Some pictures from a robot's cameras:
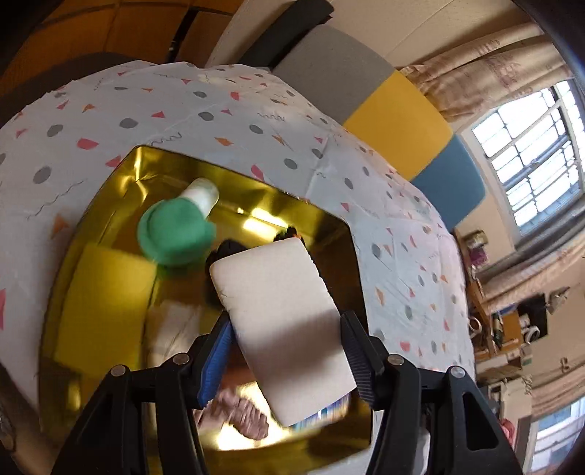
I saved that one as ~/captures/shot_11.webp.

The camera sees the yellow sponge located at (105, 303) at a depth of 12.2 centimeters.
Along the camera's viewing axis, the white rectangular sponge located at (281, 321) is 11.5 centimeters out.
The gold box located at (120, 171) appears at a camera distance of 16.0 centimeters.
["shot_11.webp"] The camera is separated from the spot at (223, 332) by 9.7 centimeters.
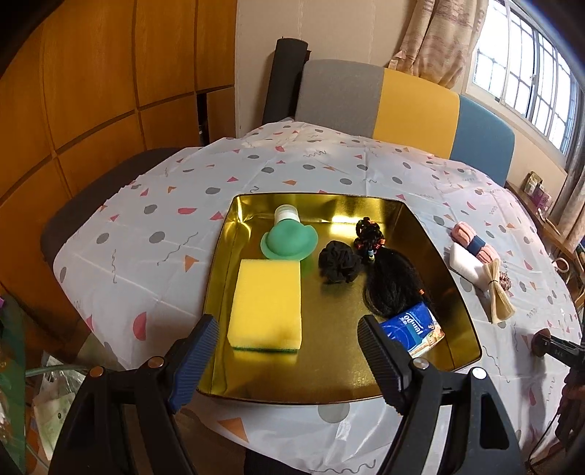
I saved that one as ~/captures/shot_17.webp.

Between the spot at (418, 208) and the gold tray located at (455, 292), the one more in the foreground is the gold tray located at (455, 292).
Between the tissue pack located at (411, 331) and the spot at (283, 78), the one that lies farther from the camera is the spot at (283, 78).
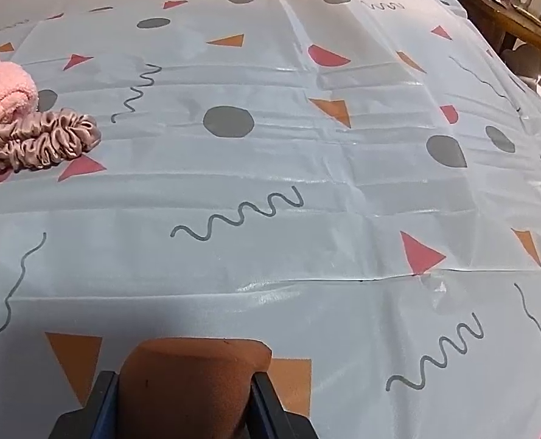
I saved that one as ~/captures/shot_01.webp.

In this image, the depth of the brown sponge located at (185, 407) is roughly 9.2 centimeters.
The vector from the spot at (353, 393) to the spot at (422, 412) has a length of 3.4 centimeters.
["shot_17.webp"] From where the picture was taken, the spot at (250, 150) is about 58.2 centimeters away.
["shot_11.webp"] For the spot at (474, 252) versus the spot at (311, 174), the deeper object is the spot at (474, 252).
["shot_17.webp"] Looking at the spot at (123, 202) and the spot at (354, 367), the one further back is the spot at (123, 202).
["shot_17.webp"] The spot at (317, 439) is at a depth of 15.6 centimeters.
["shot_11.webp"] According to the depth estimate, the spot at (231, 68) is 53.5 centimeters from the camera.
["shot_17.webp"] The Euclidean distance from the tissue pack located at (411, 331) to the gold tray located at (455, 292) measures 7.8 centimeters.
